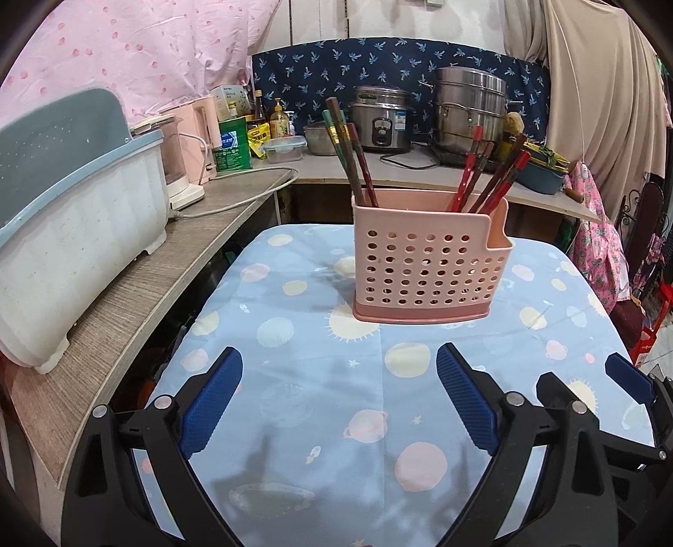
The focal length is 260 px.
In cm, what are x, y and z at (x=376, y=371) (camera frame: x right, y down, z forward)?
(4.1, 10.3, 25.5)

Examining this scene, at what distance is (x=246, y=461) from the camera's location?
177 millimetres

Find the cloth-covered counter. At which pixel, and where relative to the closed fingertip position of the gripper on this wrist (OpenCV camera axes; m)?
[295, 379], offset (-0.044, 0.076, 0.120)

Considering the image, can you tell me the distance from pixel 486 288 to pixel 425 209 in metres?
0.121

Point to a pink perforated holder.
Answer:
(429, 261)

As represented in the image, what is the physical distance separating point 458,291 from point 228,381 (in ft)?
0.854

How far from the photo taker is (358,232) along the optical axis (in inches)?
9.83

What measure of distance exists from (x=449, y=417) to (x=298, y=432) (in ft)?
0.473

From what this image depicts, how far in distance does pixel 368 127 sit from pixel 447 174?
34.2 cm

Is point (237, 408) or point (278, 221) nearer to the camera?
point (237, 408)

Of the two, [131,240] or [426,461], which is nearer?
[426,461]

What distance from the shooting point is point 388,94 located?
0.750 meters

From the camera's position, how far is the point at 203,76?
0.684 metres

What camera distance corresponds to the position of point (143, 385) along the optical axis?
1.266ft

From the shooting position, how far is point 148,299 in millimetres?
260

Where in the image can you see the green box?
(230, 145)

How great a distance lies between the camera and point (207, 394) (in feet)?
0.253

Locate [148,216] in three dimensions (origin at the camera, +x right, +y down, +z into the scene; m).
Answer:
(-0.280, -0.083, 0.303)

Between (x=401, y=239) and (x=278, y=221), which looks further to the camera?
(x=278, y=221)

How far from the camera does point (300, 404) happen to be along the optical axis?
0.748 ft
